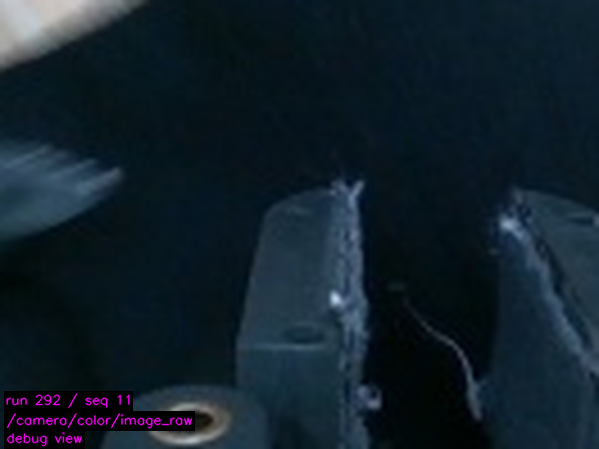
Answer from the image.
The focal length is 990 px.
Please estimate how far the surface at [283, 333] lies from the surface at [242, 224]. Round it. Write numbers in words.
Six centimetres
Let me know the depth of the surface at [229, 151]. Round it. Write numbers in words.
Thirteen centimetres
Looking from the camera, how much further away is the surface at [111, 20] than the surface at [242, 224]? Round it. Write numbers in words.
Two centimetres
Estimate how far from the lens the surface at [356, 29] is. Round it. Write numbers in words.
Fourteen centimetres
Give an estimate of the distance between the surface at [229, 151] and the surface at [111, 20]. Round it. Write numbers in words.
Three centimetres
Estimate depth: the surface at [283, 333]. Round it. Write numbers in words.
Seven centimetres
